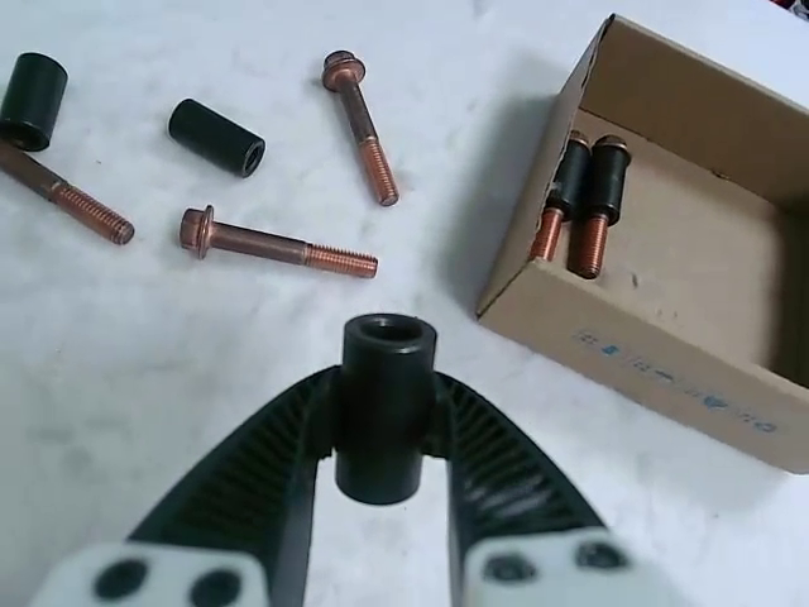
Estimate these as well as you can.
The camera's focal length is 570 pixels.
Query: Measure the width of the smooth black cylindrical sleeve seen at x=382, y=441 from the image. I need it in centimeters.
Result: approximately 2.1 cm
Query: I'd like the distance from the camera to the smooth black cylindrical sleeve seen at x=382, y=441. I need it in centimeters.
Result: approximately 12.1 cm
